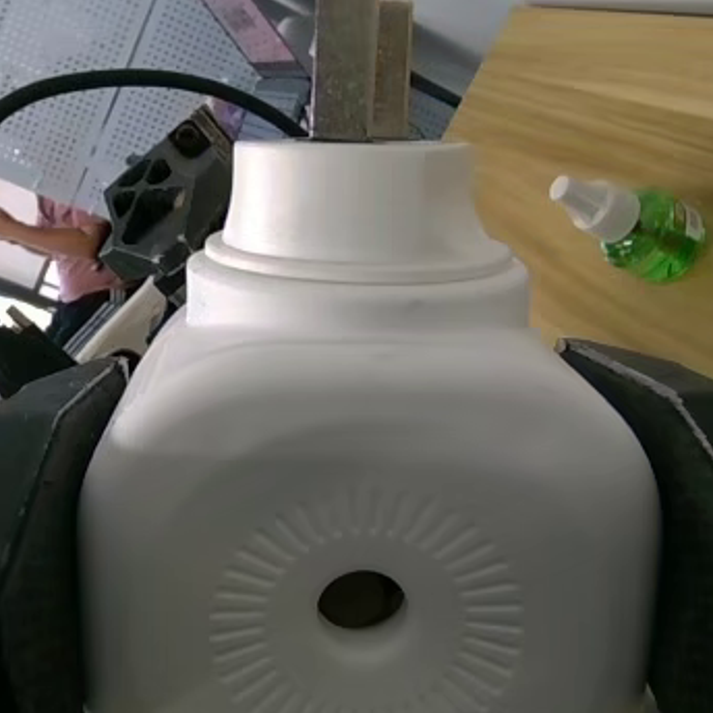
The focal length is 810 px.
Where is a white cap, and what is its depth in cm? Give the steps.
Location: (604, 210)
Endpoints: (552, 184), (636, 226)
Size in pixels = sqrt((636 - 552)**2 + (226 - 184)**2) = 94 px
Real size ~ 4.6 cm
Depth = focal length * real size / size in pixels = 810 * 4.6 / 94 = 39.6 cm
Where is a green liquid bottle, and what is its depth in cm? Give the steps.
Location: (651, 233)
Endpoints: (552, 185), (695, 256)
Size in pixels = sqrt((695 - 552)**2 + (256 - 185)**2) = 160 px
Real size ~ 8.3 cm
Depth = focal length * real size / size in pixels = 810 * 8.3 / 160 = 42.0 cm
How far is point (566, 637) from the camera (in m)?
0.076
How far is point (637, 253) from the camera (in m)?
0.412
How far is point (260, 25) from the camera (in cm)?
120.7
